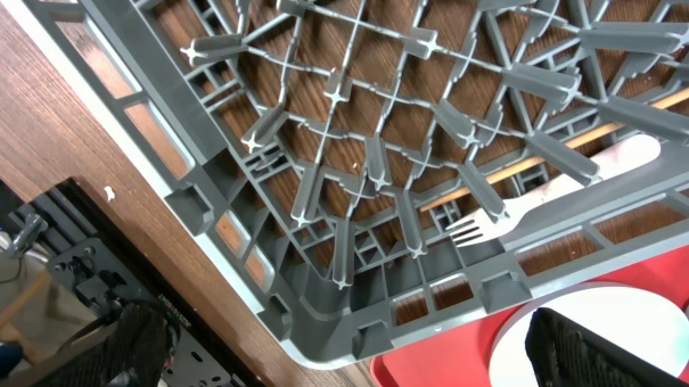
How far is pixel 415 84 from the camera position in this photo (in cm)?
26.7

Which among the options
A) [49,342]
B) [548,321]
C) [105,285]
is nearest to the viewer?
[548,321]

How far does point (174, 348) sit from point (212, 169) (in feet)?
0.597

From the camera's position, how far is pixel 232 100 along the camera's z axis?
10.87 inches

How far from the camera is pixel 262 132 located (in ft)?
0.690

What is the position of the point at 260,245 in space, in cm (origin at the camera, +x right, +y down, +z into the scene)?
(-6.1, 3.7, 26.7)

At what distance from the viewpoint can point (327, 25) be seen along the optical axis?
255 millimetres

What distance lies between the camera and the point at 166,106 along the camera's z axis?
0.752 feet

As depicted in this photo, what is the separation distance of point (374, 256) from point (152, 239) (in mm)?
205

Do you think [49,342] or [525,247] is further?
[49,342]

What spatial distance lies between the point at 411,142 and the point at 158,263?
26.0cm

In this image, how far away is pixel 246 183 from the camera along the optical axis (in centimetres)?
29.4

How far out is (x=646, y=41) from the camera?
186 millimetres

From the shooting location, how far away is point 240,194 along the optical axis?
280 millimetres

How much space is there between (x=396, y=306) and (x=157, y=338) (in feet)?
0.679

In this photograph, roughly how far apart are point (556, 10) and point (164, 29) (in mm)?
267

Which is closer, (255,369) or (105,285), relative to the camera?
(105,285)

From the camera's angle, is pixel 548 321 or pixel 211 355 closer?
pixel 548 321

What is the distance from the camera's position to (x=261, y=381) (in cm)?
41.4

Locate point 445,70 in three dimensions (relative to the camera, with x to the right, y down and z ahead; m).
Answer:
(0.070, -0.086, 0.258)

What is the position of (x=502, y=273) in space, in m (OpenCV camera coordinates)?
(0.107, 0.054, 0.248)

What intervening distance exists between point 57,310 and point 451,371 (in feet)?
4.948

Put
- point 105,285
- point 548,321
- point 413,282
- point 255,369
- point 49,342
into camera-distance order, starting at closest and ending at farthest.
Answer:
point 548,321
point 413,282
point 105,285
point 255,369
point 49,342
